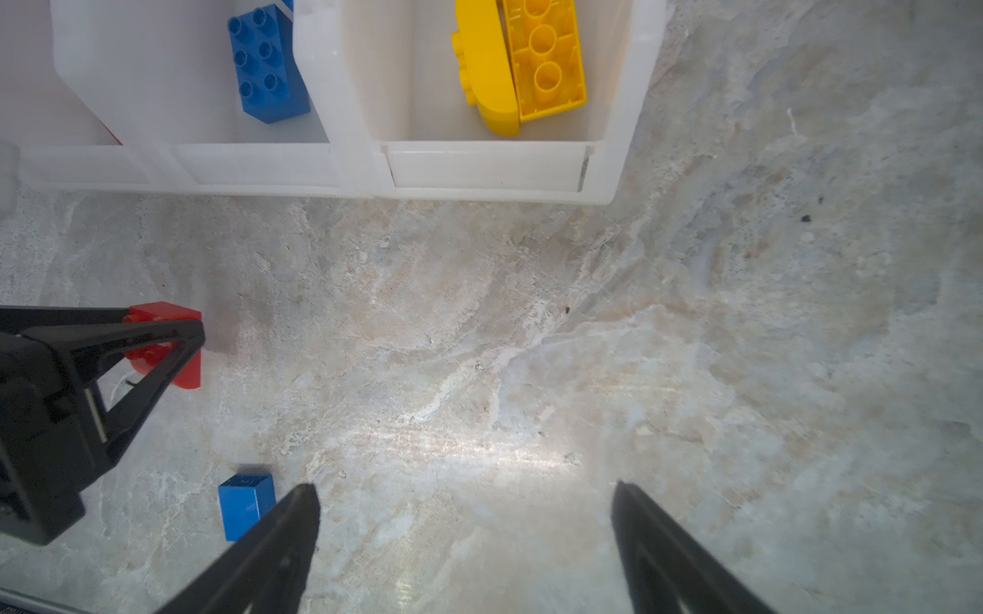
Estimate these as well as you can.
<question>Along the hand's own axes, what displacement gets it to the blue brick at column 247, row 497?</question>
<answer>Left 14.9 cm, down 12.7 cm and forward 9.6 cm</answer>
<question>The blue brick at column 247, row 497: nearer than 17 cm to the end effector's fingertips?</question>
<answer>No</answer>
